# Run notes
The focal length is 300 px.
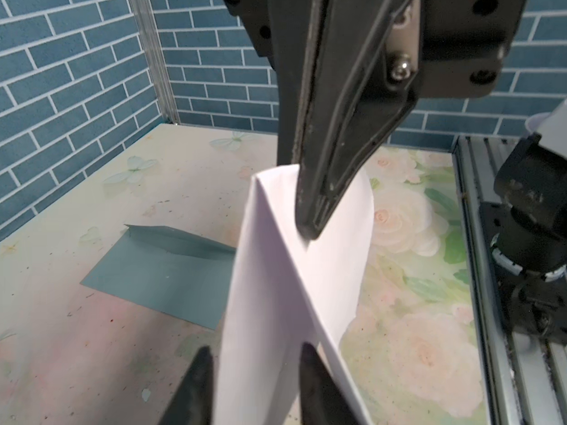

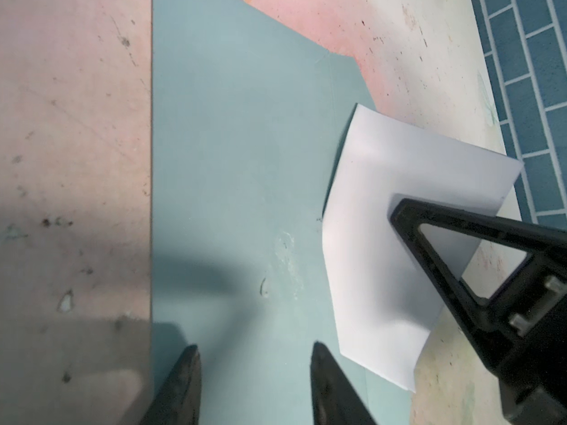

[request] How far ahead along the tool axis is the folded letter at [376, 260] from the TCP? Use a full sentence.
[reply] Moving straight along its axis, the tool tip reaches the level of the folded letter at [376, 260] after 7.1 cm.
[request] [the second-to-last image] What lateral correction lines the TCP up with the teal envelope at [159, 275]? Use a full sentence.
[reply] Lining my fingers up with the teal envelope at [159, 275] takes a sideways move of 12.9 cm left.
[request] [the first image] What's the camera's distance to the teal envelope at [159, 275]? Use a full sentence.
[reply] Along the camera's viewing axis, the teal envelope at [159, 275] is 43.7 cm out.
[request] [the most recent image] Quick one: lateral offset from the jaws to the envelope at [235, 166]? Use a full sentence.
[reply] Taken left-right from the claw, the envelope at [235, 166] is located 0.6 cm left.
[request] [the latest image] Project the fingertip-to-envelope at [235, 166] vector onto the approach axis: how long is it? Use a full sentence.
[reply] The remaining forward travel before the fingers are even with the envelope at [235, 166] is 5.3 cm.
